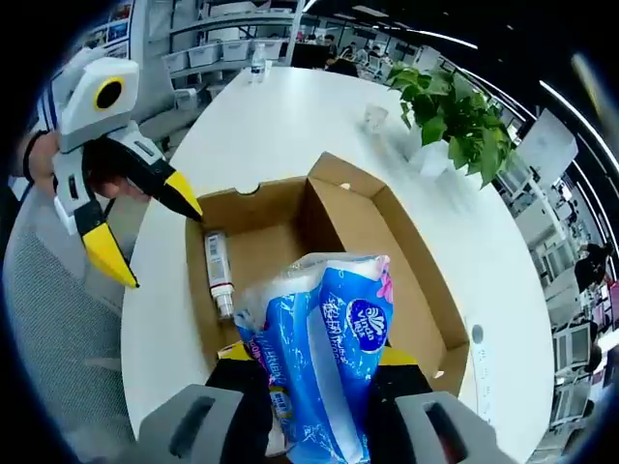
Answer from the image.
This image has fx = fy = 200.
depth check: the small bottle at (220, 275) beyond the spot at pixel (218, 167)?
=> No.
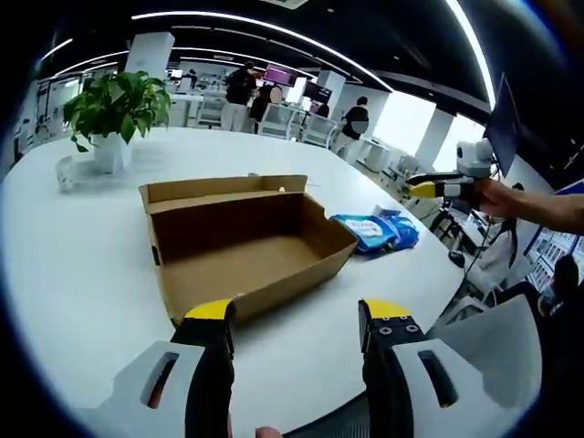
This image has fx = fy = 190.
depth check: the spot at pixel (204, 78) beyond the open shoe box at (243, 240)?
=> Yes.
